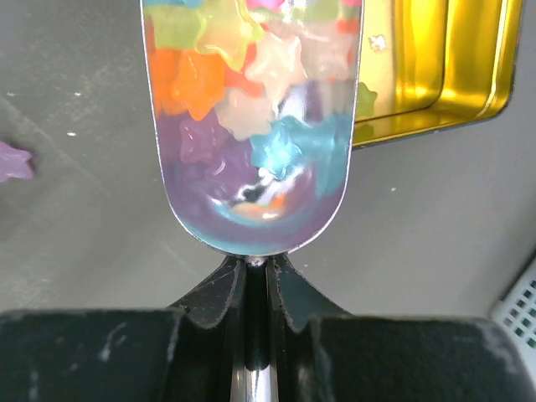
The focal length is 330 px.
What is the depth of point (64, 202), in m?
0.182
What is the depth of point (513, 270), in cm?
30.8
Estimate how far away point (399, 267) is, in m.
0.268
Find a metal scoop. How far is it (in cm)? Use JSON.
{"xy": [254, 77], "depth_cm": 9.8}
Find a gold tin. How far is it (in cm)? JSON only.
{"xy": [438, 58], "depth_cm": 19.8}
